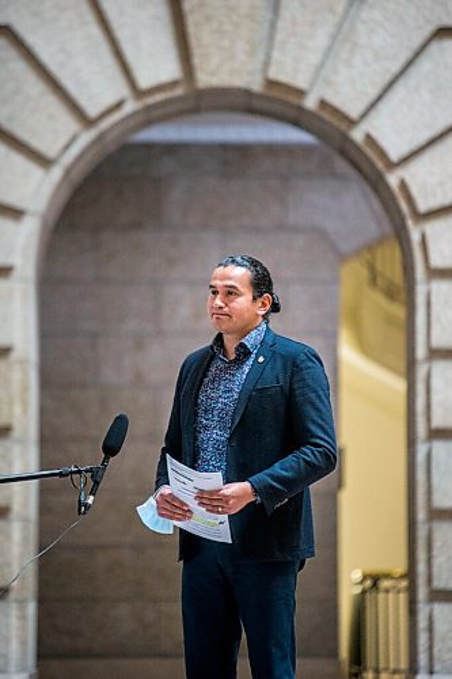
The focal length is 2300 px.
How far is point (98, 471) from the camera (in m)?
6.632
